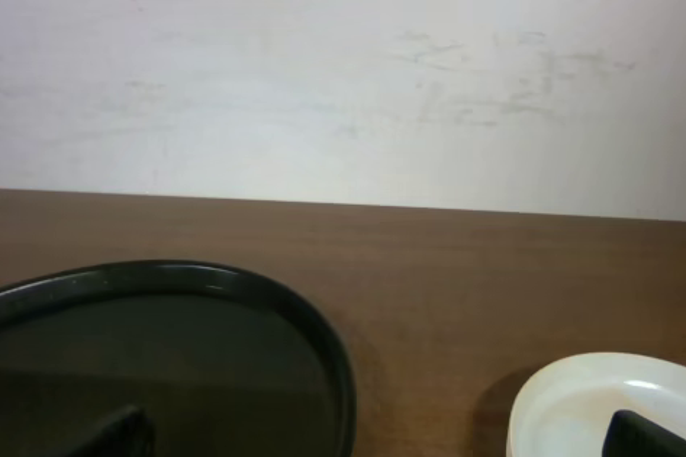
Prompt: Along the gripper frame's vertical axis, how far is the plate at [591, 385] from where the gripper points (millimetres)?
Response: 141 mm down.

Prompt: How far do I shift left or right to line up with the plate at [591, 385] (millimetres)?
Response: 146 mm right.

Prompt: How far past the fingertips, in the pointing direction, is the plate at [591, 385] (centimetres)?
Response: Approx. 19 cm.

